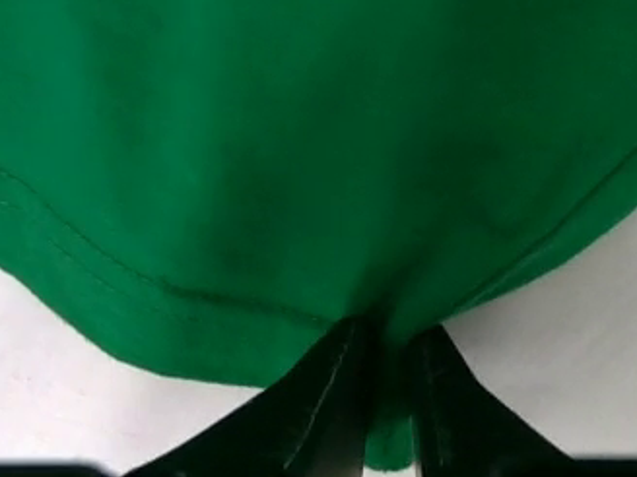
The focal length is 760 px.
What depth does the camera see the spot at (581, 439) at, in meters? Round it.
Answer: 0.15 meters
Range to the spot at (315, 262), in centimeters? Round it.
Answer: 14 centimeters
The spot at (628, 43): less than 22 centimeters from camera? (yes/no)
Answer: Yes
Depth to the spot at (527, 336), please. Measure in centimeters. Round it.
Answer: 14 centimeters
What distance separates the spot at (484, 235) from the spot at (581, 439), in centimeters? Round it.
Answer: 5 centimeters
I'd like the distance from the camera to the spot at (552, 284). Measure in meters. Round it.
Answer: 0.13 meters
